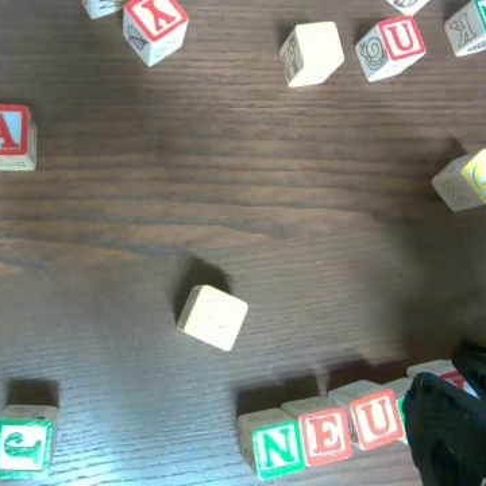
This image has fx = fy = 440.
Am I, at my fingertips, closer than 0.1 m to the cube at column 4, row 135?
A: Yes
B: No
B
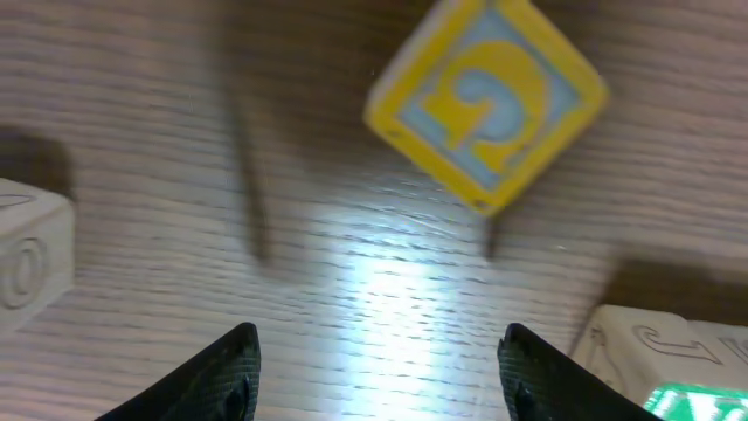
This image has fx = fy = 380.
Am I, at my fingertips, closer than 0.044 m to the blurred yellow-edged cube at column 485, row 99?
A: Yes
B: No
B
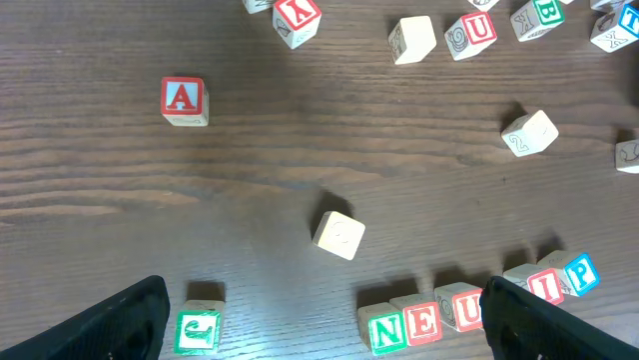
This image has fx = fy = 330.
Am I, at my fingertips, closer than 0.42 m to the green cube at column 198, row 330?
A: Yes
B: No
A
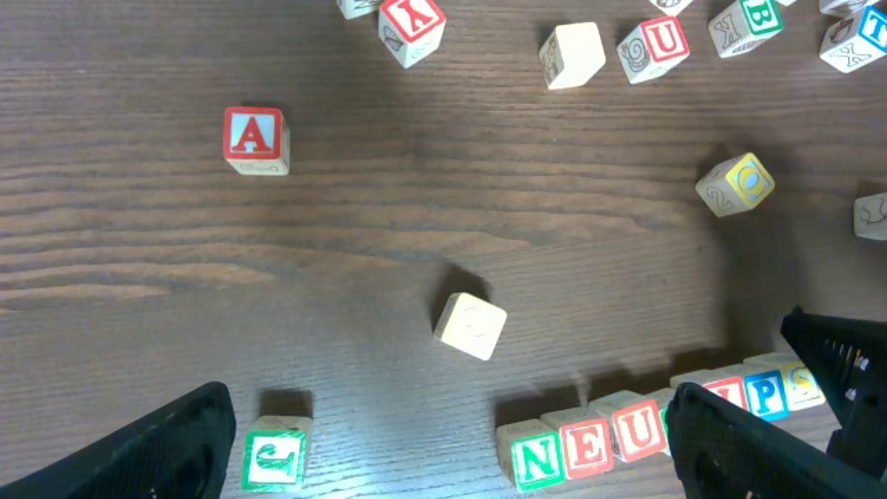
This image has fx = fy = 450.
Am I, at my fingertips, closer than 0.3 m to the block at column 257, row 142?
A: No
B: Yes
B
